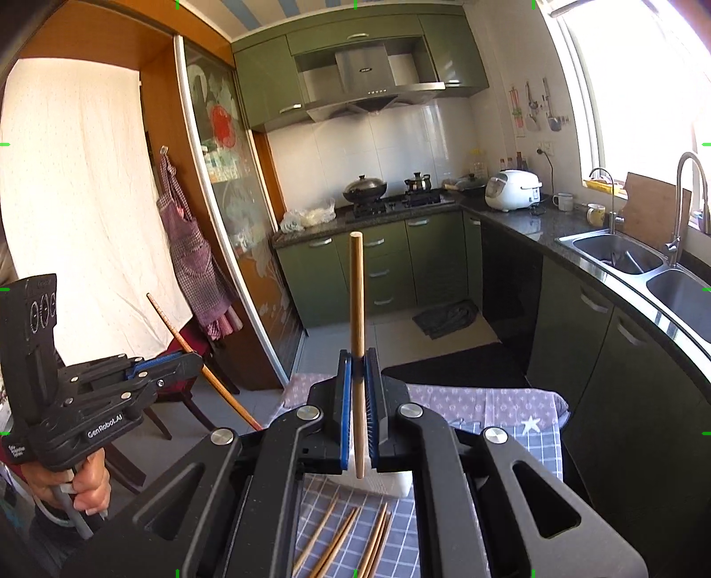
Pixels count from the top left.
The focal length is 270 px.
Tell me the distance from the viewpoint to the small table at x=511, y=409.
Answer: 0.4 m
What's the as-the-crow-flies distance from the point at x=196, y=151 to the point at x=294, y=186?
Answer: 1.2 m
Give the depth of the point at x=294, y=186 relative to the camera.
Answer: 2.1 m
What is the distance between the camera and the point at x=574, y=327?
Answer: 0.7 m
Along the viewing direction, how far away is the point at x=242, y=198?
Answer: 1.5 m
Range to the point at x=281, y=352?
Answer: 1.6 m
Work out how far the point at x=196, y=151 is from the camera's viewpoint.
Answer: 1.0 m
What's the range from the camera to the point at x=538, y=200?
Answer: 1.2 m
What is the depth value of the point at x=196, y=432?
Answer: 1.4 m
